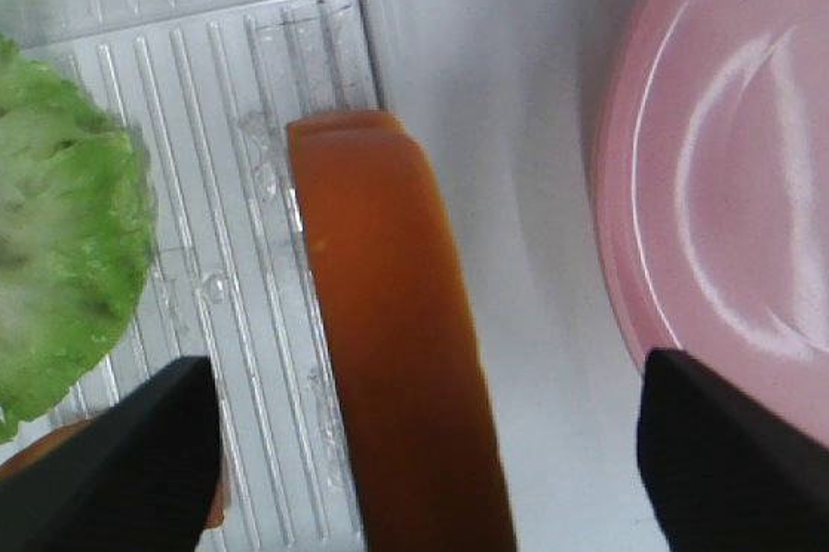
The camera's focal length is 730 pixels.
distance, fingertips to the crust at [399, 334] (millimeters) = 38
